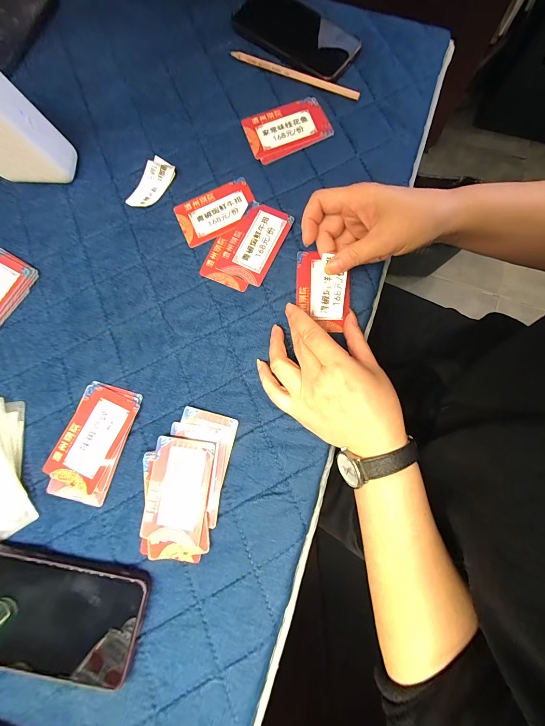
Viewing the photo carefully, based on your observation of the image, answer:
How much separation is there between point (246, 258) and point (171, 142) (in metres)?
0.176

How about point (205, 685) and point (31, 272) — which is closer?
point (205, 685)

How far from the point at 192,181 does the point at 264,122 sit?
10.7 centimetres

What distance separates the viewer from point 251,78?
0.328 metres

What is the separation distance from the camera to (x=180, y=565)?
29.1 cm

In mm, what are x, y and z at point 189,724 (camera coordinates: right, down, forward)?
(-60, 280, 278)

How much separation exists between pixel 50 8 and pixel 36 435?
1.754ft

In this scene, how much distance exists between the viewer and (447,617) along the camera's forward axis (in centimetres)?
22.4

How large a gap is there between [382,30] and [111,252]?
0.425m

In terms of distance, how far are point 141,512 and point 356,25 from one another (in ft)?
1.941

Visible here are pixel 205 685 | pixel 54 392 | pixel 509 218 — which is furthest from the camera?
pixel 54 392

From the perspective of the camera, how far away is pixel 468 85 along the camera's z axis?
0.958 meters

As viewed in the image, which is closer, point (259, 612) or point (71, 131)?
point (259, 612)

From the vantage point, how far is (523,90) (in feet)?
2.993

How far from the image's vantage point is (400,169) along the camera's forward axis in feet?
0.962

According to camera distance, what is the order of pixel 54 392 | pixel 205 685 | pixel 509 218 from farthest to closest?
pixel 54 392, pixel 205 685, pixel 509 218

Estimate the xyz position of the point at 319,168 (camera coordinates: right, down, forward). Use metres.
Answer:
(0.054, -0.219, 0.303)

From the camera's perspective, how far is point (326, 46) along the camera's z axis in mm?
312

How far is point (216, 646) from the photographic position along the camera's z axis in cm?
28.3

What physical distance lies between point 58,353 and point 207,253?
17.9cm

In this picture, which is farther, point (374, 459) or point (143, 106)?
point (143, 106)

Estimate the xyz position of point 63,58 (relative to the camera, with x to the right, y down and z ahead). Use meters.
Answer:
(-0.259, -0.387, 0.363)

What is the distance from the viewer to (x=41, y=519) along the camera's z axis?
309 mm
